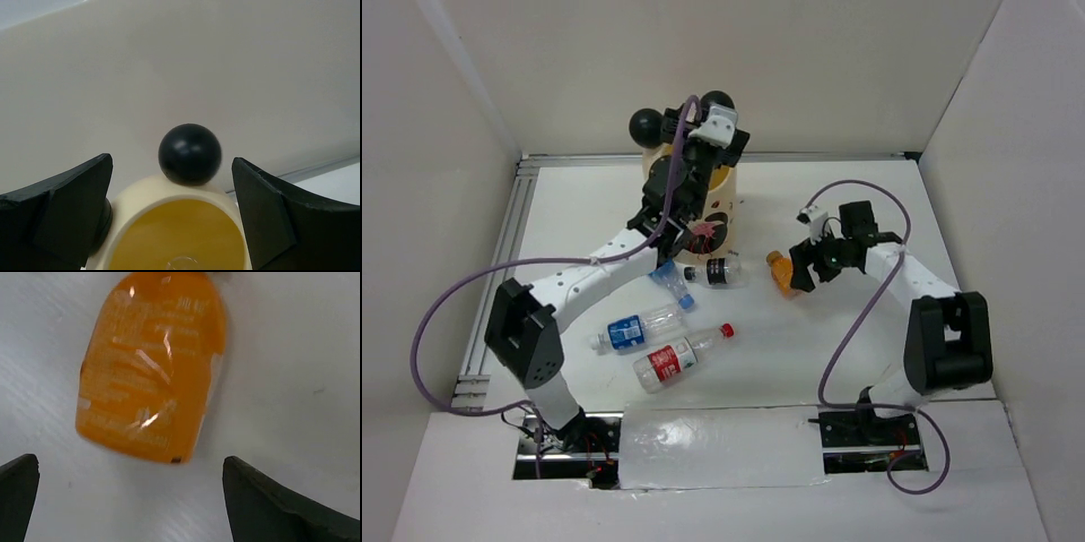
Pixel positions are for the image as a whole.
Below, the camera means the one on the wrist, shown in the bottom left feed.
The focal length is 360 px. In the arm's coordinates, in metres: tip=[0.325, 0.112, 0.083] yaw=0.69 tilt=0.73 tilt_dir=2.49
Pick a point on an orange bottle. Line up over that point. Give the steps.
Orange bottle: at (153, 366)
Where the gripper would land: (134, 456)
Offset right in the picture ≈ 0.008 m
Offset up in the picture ≈ 0.040 m
Picture right, in the arm's axes = (cos(yaw), sin(yaw)) = (cos(0.69), sin(0.69)) = (0.771, 0.637)
Picture up, in the arm's axes = (-sin(yaw), cos(yaw)) = (-0.637, 0.771)
Move = offset right * picture right + offset up * picture up = 0.008 * (0.771, 0.637) + 0.040 * (-0.637, 0.771) = (-0.019, 0.036) m
Target = tip + move = (0.325, 0.112) + (-0.019, 0.036) = (0.306, 0.148) m
Distance to move = sqrt((-0.019)^2 + 0.036^2) = 0.041 m
Already lined up (within 0.02 m)? 0.041 >= 0.02, so no
